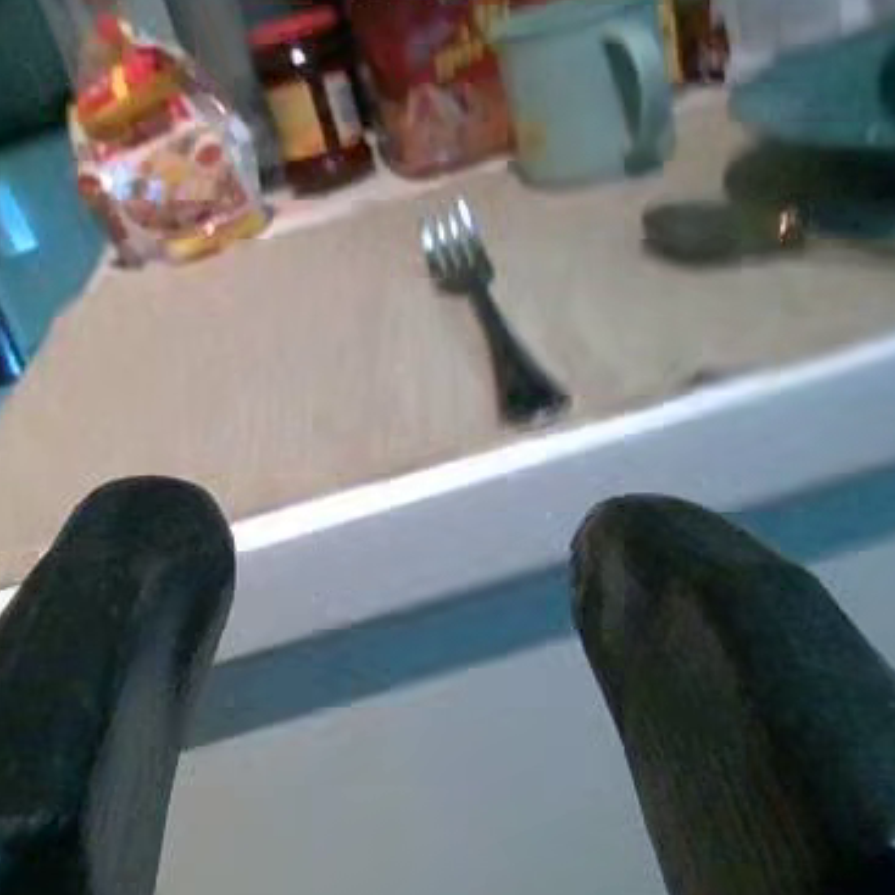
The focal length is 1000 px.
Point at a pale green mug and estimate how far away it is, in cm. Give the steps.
Position in the image: (586, 74)
Edges: (510, 102), (668, 71)
Size in the image = √((668 - 510)² + (102 - 71)²) = 161 px
Real size ≈ 7.4 cm
Distance from the camera = focal length · real size / size in the image = 1000 · 7.4 / 161 = 46.0 cm
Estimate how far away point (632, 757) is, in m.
0.10
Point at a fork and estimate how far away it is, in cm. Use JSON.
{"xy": [462, 269], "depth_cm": 41.5}
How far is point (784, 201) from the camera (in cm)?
37.1
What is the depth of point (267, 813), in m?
0.34
